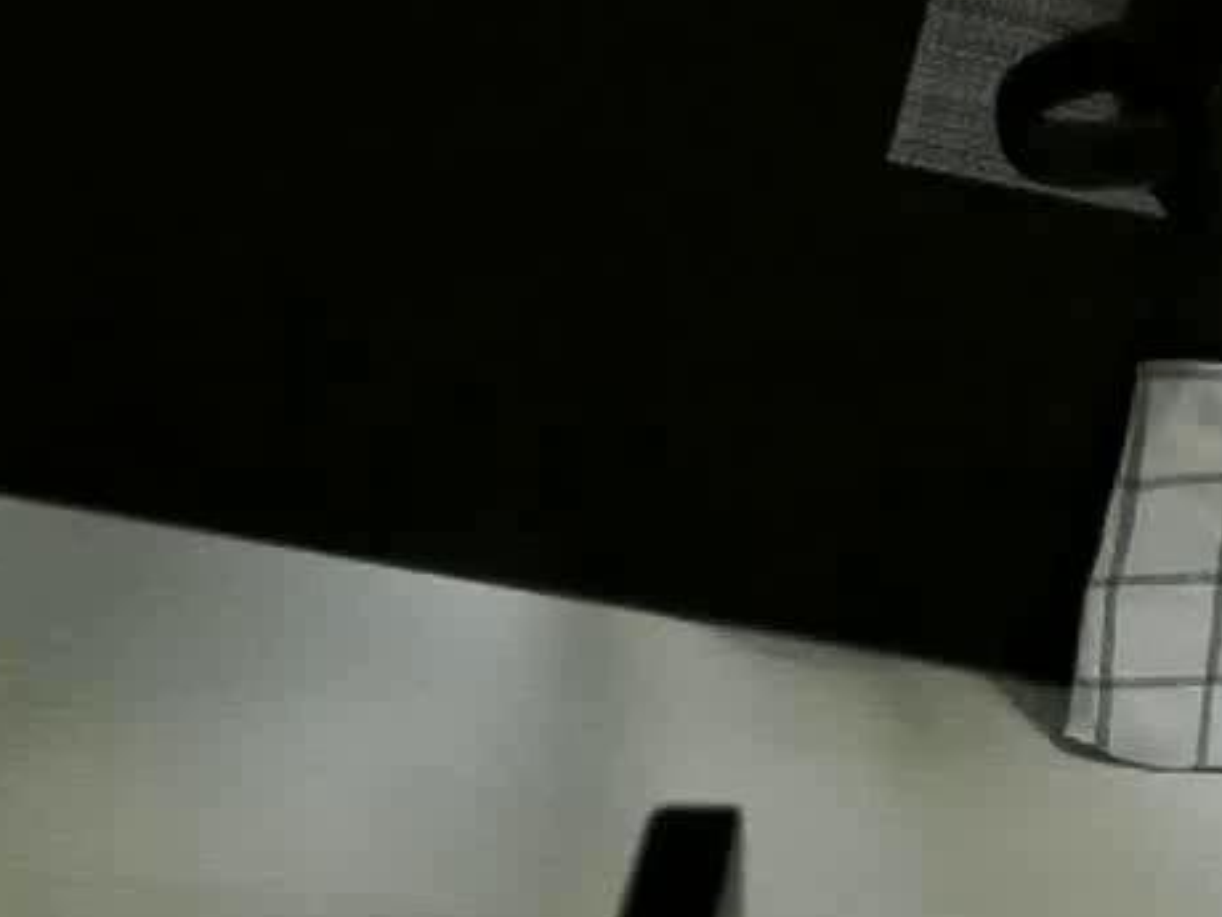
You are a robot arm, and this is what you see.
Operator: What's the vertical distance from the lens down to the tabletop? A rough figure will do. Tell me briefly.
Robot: It's 56cm up.
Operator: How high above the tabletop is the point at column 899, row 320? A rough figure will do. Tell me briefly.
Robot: It's 0cm up.
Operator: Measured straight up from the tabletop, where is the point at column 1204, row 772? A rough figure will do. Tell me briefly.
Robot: Its height is 3cm.
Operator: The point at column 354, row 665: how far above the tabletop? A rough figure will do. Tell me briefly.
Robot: It's 5cm up.
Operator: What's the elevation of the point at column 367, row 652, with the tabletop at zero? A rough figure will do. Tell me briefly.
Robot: Its height is 5cm.
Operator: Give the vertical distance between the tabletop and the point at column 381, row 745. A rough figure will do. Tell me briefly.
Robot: It's 9cm up.
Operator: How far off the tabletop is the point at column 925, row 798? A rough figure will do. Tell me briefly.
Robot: Its height is 7cm.
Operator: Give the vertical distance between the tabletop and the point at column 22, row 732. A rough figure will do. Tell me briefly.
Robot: It's 11cm up.
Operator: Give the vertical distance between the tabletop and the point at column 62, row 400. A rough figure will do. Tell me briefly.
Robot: Its height is 0cm.
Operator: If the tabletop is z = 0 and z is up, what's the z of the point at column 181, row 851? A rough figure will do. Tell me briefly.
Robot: It's 14cm up.
